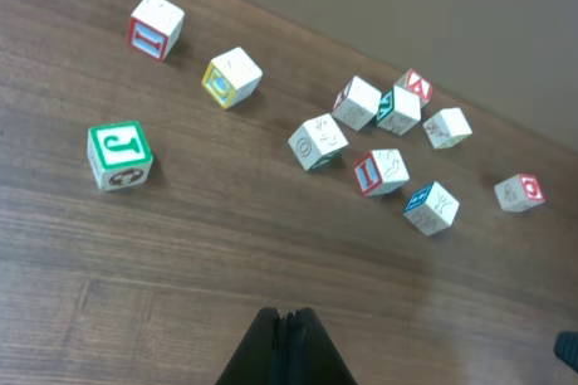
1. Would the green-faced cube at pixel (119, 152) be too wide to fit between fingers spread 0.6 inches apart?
Yes.
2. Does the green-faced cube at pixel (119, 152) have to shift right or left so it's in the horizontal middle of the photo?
Right.
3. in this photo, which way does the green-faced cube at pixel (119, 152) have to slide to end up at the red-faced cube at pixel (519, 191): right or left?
Right.
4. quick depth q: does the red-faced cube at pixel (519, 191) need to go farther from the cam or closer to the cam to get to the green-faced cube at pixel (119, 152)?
Closer.
